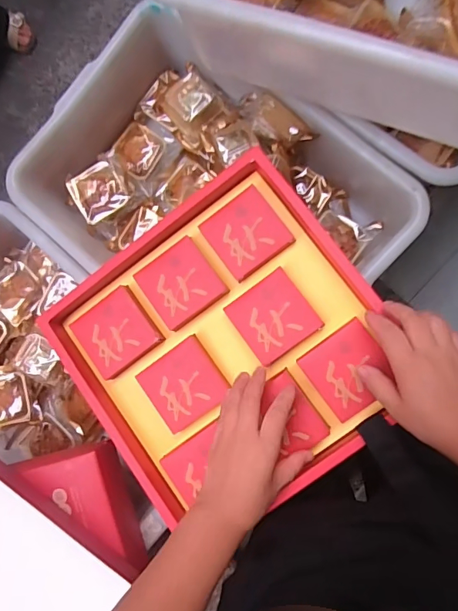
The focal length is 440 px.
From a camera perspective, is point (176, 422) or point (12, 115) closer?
point (176, 422)

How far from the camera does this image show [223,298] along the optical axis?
1.799ft

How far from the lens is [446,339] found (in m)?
0.410

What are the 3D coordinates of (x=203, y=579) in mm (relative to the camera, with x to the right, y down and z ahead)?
(-22, 230, 372)

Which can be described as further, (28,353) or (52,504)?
(28,353)

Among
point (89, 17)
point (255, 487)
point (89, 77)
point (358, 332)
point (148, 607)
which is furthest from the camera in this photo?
point (89, 17)

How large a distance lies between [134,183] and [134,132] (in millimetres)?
88

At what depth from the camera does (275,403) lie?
1.476ft

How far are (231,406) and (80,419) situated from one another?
1.195 feet

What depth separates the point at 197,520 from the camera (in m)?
0.399

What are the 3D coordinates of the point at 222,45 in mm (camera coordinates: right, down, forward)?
(-8, -305, 520)

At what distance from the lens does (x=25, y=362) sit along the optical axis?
687 millimetres

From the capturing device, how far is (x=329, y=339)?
512 millimetres

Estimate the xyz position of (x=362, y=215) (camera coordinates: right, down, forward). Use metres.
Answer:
(0.206, -0.138, 0.682)

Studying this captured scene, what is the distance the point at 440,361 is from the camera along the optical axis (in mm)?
401

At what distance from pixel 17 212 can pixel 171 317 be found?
0.974ft

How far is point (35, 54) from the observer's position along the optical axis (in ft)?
5.026

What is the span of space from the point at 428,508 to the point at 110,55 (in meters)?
0.670

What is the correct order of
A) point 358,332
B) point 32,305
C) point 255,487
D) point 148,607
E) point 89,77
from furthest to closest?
point 32,305 → point 89,77 → point 358,332 → point 255,487 → point 148,607

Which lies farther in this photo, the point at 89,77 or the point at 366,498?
the point at 89,77

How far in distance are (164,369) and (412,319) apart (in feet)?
0.930

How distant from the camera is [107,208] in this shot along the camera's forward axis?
0.685 m

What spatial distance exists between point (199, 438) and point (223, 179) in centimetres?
31.6
